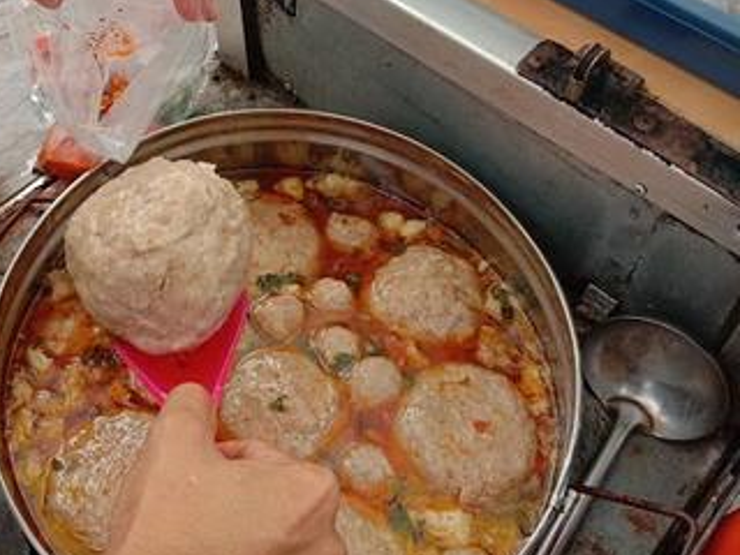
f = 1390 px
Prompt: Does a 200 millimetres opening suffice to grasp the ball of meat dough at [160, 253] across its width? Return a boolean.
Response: True

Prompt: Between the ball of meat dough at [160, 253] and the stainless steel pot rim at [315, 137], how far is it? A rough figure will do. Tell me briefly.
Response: I get 145 millimetres.

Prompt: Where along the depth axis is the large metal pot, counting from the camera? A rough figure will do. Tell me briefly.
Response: It's about 842 millimetres away.

